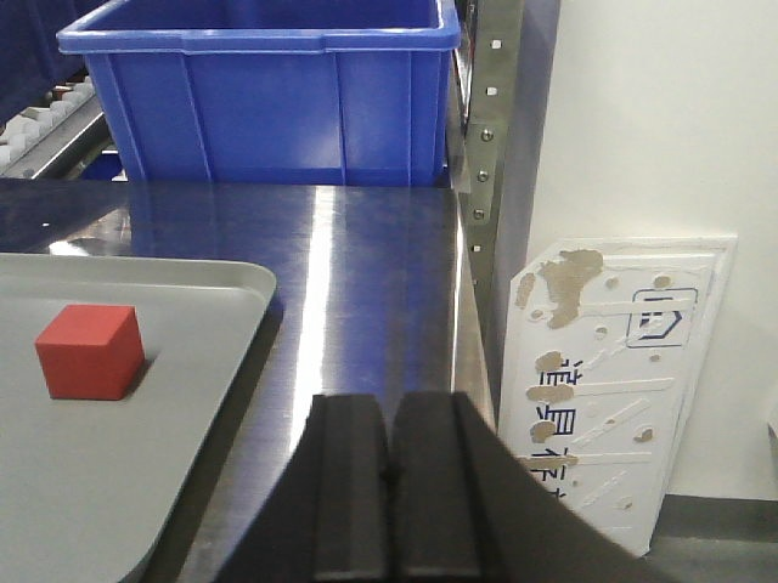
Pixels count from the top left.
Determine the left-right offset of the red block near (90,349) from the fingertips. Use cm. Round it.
Roughly 15cm to the left for the red block near (90,349).
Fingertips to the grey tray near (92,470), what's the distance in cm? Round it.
22cm, roughly.
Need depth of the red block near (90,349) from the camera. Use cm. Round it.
Close to 30cm.
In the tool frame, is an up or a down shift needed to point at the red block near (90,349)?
For pointing at the red block near (90,349), the required vertical shift in the end effector's frame is down.
